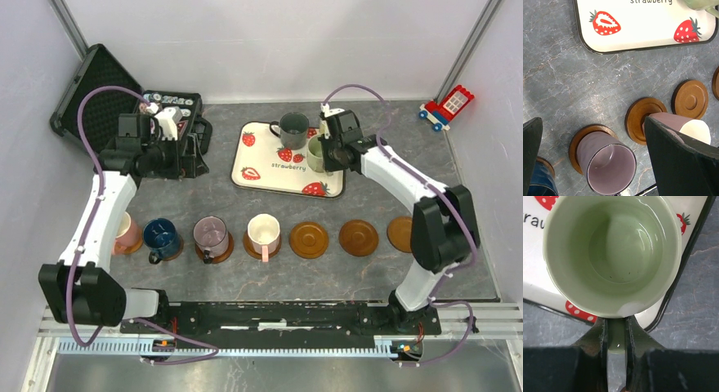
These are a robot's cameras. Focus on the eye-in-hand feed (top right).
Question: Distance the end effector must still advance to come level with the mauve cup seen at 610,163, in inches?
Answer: Roughly 1.8 inches.

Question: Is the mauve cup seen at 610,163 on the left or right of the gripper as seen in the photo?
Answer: Right.

